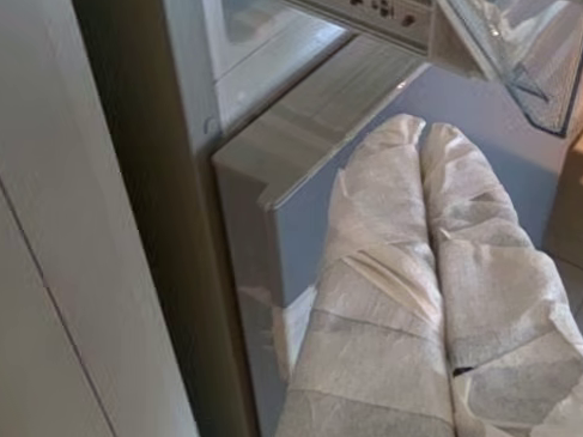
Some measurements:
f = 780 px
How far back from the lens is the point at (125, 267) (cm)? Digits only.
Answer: 51.3
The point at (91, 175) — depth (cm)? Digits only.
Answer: 44.9
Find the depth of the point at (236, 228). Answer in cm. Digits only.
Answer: 50.5
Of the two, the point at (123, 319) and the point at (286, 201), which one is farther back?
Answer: point at (123, 319)
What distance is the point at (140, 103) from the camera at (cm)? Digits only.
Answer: 46.4
